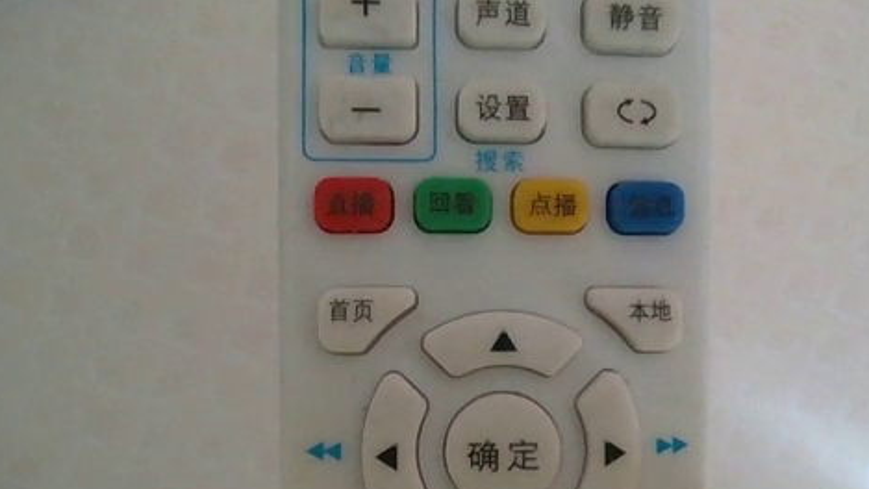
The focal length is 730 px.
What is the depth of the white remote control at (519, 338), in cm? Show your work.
Physical size: about 4.5 cm
Edges: (282, 338), (703, 338)
Size in pixels = 703 - 282 = 421 px
Depth = focal length * physical size / size in pixels = 730 * 4.5 / 421 = 7.8 cm
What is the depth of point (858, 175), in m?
0.628
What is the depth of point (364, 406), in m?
0.077
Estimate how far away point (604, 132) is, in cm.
7.9
